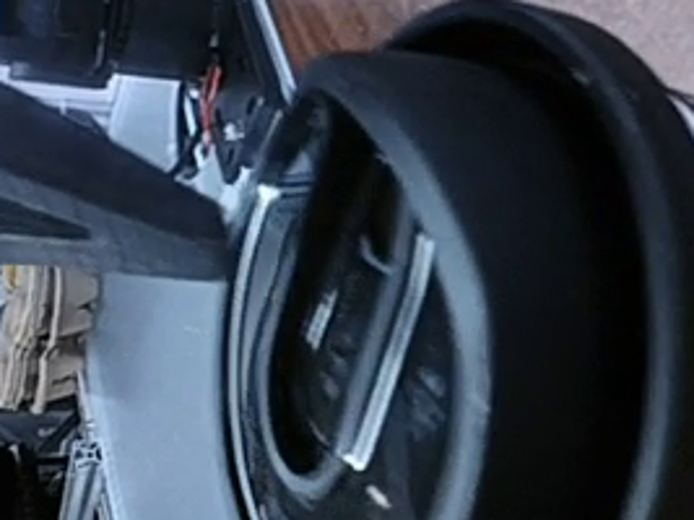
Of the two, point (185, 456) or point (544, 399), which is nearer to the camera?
point (544, 399)

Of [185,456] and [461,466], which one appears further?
[185,456]

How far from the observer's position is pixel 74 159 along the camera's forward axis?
9.0 centimetres

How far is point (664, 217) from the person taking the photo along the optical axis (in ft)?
0.240

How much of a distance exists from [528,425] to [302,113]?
49mm

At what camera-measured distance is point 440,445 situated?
0.080 meters

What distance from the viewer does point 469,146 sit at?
0.081 metres

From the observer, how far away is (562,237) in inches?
3.03

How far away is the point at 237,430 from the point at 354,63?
52 mm

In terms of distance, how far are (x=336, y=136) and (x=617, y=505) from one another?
0.168ft

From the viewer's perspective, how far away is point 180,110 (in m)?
0.591

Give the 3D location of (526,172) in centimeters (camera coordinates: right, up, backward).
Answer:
(1.7, 0.8, -8.0)

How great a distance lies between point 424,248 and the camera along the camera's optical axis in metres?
0.087

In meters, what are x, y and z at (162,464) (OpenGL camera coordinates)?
(-0.135, -0.146, -0.618)

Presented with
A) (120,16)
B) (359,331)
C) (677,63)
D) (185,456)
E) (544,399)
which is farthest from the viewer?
(185,456)

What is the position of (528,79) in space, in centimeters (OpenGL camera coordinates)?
(1.9, 2.0, -9.3)

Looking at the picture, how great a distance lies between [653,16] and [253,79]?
0.270 m

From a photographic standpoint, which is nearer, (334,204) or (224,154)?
(334,204)

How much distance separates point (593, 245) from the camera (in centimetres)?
7.8

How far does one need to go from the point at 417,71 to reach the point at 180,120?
1.694 ft

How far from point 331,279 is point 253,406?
2.3 centimetres

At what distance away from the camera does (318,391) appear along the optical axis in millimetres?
103

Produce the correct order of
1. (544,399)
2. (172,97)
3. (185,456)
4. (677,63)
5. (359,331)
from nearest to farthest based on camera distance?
1. (544,399)
2. (359,331)
3. (677,63)
4. (185,456)
5. (172,97)
